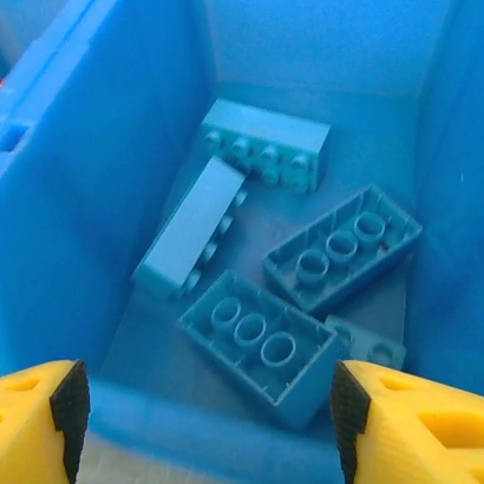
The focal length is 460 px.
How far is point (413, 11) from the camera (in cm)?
23.0
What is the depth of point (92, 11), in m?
0.18
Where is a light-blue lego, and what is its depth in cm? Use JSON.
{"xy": [280, 354], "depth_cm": 18.2}
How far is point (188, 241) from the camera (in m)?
0.20
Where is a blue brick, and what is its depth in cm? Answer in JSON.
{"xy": [275, 146], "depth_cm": 22.8}
